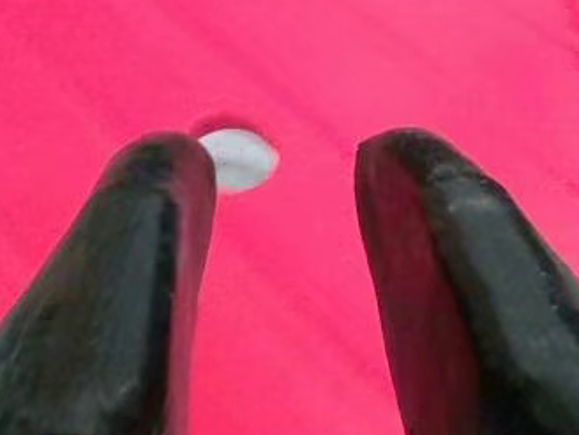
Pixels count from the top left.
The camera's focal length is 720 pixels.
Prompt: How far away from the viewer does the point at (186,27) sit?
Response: The point at (186,27) sits about 26.4 centimetres away.

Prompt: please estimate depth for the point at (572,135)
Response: Somewhere near 24.3 centimetres.

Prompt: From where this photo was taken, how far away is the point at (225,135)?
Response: I'd say 24.3 centimetres.

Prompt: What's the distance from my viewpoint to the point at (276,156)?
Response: It's 23.4 centimetres away.

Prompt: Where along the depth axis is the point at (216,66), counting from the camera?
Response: 25.4 centimetres, roughly.

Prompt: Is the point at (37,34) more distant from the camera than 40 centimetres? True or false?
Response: false

